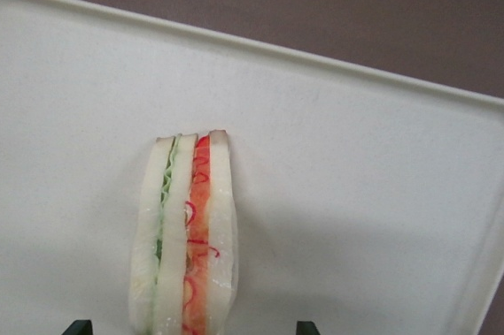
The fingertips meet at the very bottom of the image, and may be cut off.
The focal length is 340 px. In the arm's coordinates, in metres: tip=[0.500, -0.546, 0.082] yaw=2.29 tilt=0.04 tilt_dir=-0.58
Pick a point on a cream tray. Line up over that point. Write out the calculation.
Cream tray: pixel (363, 176)
Spot straight below the gripper: (197, 325)
Offset right in the picture ~ 0.102 m
Offset up in the picture ~ 0.065 m
Picture right, in the arm's axes = (cos(yaw), sin(yaw)) = (cos(2.29), sin(2.29)) = (-0.659, 0.752)
Picture up, in the arm's axes = (-sin(yaw), cos(yaw)) = (-0.752, -0.659)
Move = offset right * picture right + offset up * picture up = 0.102 * (-0.659, 0.752) + 0.065 * (-0.752, -0.659) = (-0.116, 0.034) m
Target = tip + move = (0.500, -0.546) + (-0.116, 0.034) = (0.384, -0.512) m
Distance to move = sqrt((-0.116)**2 + 0.034**2) = 0.121 m
Already lined up (within 0.02 m)? 0.121 >= 0.02, so no
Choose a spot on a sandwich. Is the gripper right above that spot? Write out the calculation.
Sandwich: pixel (184, 264)
Spot straight below the gripper: (197, 325)
Offset right in the picture ~ -0.006 m
Offset up in the picture ~ 0.029 m
Picture right, in the arm's axes = (cos(yaw), sin(yaw)) = (cos(2.29), sin(2.29)) = (-0.659, 0.752)
Picture up, in the arm's axes = (-sin(yaw), cos(yaw)) = (-0.752, -0.659)
Move = offset right * picture right + offset up * picture up = -0.006 * (-0.659, 0.752) + 0.029 * (-0.752, -0.659) = (-0.018, -0.024) m
Target = tip + move = (0.500, -0.546) + (-0.018, -0.024) = (0.482, -0.570) m
Distance to move = sqrt((-0.018)**2 + (-0.024)**2) = 0.030 m
Lined up (within 0.02 m)? 0.030 >= 0.02, so no
